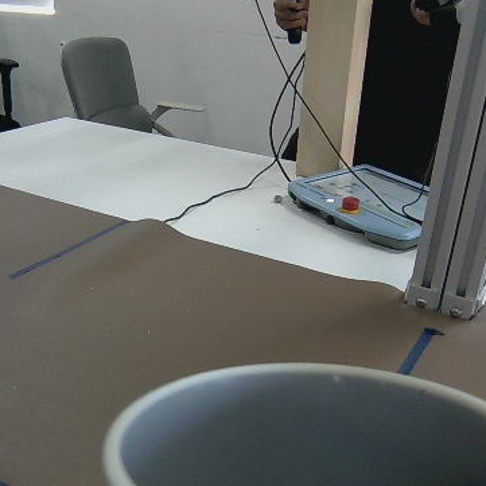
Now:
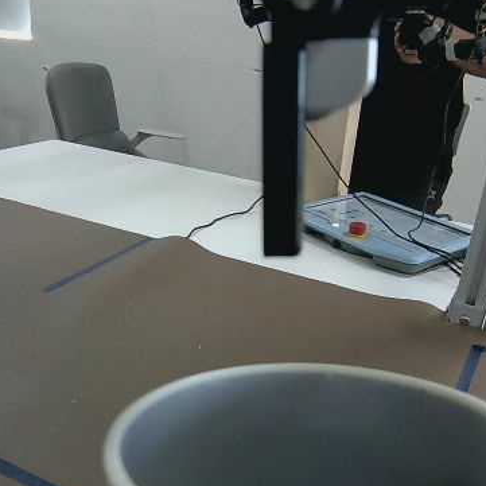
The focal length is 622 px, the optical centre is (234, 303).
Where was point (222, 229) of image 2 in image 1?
[220, 206]
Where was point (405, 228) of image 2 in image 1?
[402, 202]
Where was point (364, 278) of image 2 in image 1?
[350, 255]
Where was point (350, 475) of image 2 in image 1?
moved
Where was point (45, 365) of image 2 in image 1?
out of view
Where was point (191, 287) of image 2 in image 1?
[155, 271]
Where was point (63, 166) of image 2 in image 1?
[70, 145]
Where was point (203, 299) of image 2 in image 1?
[164, 283]
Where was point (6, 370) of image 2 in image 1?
out of view
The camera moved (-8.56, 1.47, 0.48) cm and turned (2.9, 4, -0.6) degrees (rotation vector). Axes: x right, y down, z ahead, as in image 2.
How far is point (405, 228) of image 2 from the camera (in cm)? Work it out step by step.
Same point in image 1: (402, 202)
Lens distortion: small
With the camera's turn undone = (402, 202) rotated by (-2.9, -4, 0.6) degrees = (356, 237)
Shift in x = 356 - 405 = -49 px
Pixels from centre = 356 - 234 = 122 px
Depth = (focal length × move right - pixels from centre × move ahead) / shift = (622 × (-8.56) - 122 × 0.48) / (-49) = (-5324.32 - 58.56) / (-49) = -5382.88 / (-49) = 109.9 cm
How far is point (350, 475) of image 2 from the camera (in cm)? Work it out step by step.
Same point in image 1: it moved, so can't triangulate
Estimated depth ≈ 17.3 cm
